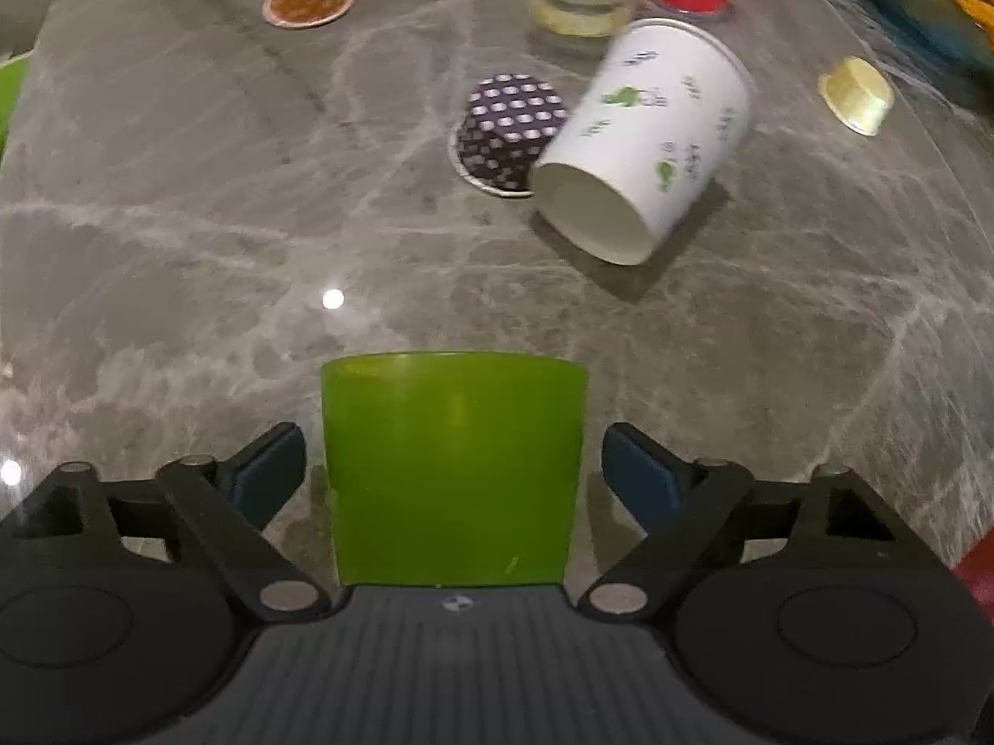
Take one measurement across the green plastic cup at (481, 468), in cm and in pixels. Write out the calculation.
Real size ≈ 6.2 cm
Endpoints: (328, 467), (579, 470)
Apparent size = √((579 − 328)² + (470 − 467)²) = 251 px
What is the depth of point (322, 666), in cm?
4.8
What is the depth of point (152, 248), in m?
0.212
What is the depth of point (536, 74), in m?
0.262
